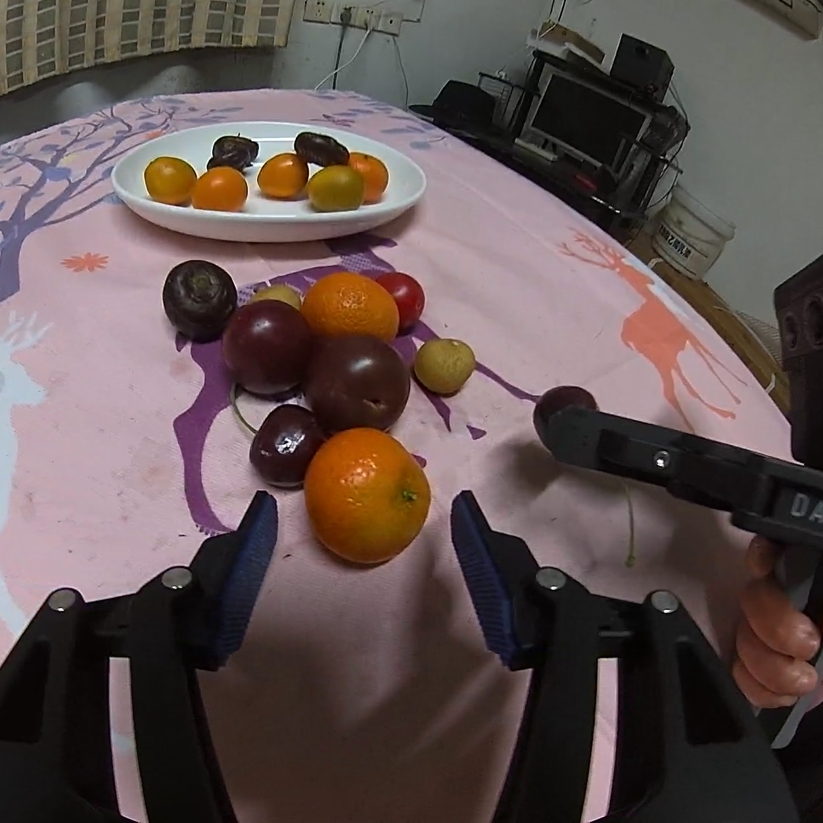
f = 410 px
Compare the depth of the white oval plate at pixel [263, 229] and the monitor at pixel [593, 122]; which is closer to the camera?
the white oval plate
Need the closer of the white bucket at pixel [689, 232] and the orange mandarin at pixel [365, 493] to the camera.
the orange mandarin
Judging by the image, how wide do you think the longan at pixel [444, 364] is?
0.027 m
